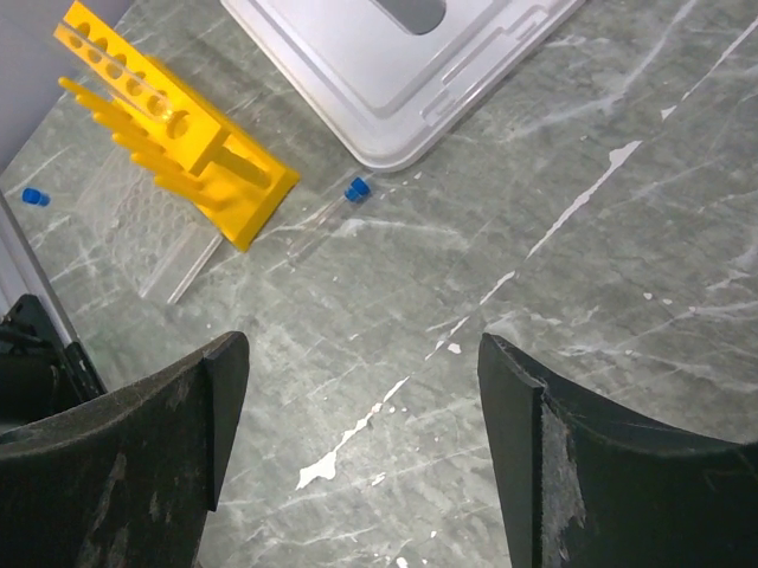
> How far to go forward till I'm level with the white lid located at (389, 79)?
about 28 centimeters
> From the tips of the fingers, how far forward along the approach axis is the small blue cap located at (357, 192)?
about 22 centimeters
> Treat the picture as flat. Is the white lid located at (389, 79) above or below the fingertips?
above
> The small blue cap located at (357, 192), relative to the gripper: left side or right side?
left
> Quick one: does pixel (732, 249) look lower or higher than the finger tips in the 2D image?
higher
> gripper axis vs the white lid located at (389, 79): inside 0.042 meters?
no
